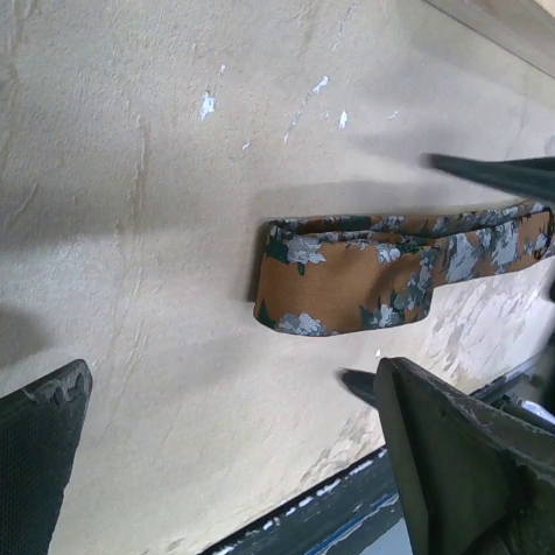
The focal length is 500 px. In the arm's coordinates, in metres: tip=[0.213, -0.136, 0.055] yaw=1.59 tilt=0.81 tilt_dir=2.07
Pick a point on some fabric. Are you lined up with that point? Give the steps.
Fabric: at (355, 268)
Spot straight below the gripper: (154, 308)
Offset right in the image ≈ 0.066 m
Offset up in the image ≈ 0.007 m
Image right, in the arm's axes = (cos(yaw), sin(yaw)) = (cos(1.59), sin(1.59)) = (-0.019, 1.000)
Image up, in the arm's axes = (-sin(yaw), cos(yaw)) = (-1.000, -0.019)
Move = offset right × image right + offset up × image up = 0.066 × (-0.019, 1.000) + 0.007 × (-1.000, -0.019) = (-0.008, 0.066) m
Goal = tip + move = (0.213, -0.136) + (-0.008, 0.066) = (0.205, -0.070) m
Length of the move = √((-0.008)² + 0.066²) = 0.066 m
Lined up (within 0.02 m)? 0.066 ≥ 0.02, so no
